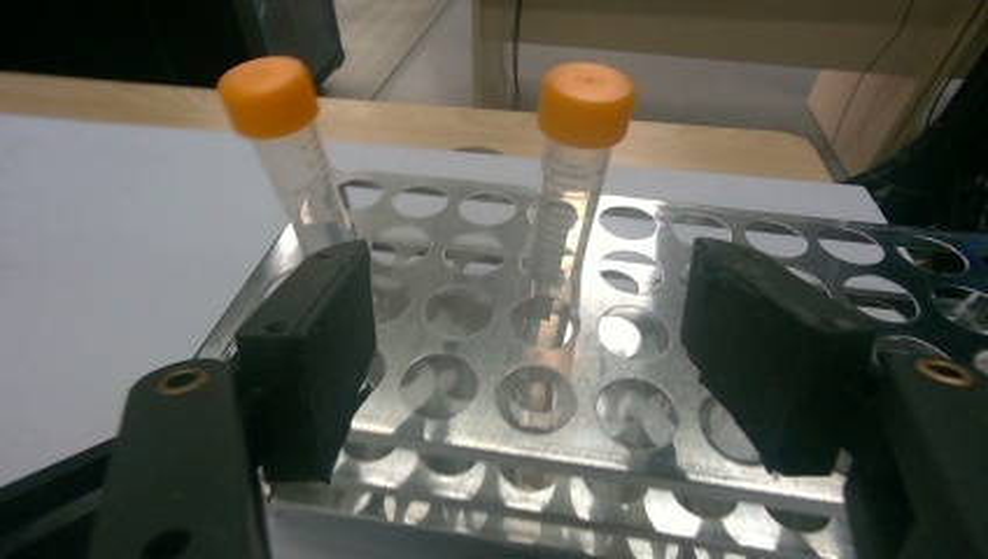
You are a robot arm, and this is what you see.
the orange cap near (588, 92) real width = 2.0cm
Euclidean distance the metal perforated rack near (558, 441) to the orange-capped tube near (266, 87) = 10.1cm
